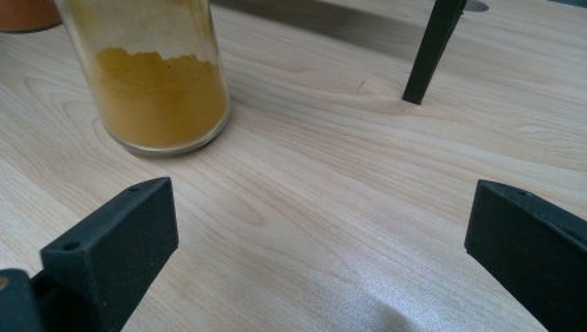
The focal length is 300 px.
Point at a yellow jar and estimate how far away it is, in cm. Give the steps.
Position in the image: (158, 76)
Edge pixels: (88, 83), (219, 55)
Size in pixels = √((219 − 88)² + (83 − 55)²) = 134 px
Actual size ≈ 5.1 cm
Distance from the camera = focal length × actual size / size in pixels = 300 × 5.1 / 134 = 11.4 cm
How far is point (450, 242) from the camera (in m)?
0.115
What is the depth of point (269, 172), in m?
0.133
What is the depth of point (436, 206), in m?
0.126
